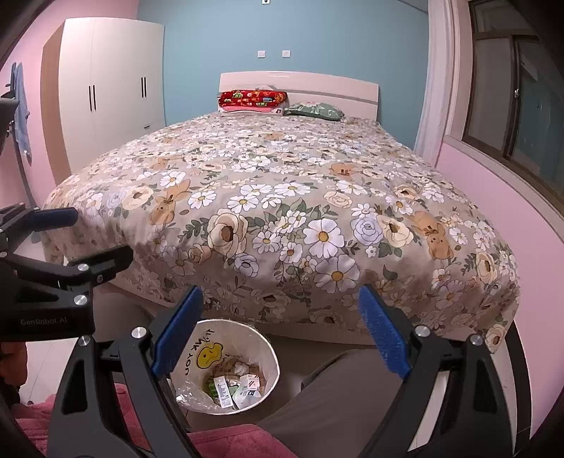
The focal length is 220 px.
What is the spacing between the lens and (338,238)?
1.254ft

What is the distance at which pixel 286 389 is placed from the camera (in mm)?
575

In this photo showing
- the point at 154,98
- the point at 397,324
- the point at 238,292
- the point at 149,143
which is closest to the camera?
the point at 397,324

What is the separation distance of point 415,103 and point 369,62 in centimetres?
68.1

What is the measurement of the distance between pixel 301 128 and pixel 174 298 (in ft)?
4.007

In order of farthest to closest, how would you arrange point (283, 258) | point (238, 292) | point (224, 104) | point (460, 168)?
point (224, 104), point (460, 168), point (238, 292), point (283, 258)

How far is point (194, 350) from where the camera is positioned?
0.495m

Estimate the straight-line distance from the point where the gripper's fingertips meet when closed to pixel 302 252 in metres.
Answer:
0.257

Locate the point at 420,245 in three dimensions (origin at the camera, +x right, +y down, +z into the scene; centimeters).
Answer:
(28.2, 2.8, 36.7)

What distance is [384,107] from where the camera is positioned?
1.914m

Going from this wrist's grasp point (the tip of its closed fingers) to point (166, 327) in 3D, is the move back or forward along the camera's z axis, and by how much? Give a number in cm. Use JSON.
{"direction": "back", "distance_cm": 5.3}

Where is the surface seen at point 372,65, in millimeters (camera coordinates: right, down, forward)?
(1012, -1800, 1666)

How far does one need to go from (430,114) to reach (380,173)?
1.759 m

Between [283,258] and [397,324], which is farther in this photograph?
[283,258]

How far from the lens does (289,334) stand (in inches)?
27.80

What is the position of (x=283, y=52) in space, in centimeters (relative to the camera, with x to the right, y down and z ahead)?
(4.3, -197.0, 178.5)

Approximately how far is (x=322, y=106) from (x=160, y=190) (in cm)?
182.8

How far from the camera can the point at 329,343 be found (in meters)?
0.711

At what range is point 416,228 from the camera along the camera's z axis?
40.8cm

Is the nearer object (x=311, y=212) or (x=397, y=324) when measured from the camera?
(x=397, y=324)

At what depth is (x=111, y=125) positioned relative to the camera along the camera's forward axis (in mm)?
1581

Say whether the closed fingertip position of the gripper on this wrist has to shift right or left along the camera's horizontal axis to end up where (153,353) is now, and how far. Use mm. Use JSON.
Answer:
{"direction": "left", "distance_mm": 49}

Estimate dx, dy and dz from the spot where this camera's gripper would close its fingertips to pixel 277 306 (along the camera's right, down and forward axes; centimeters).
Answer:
(-0.5, 12.9, 32.5)

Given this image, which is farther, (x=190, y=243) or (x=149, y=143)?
(x=149, y=143)

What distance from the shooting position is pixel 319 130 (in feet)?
4.037

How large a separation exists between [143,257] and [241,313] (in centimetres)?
27.8

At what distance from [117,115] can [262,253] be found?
247.0 centimetres
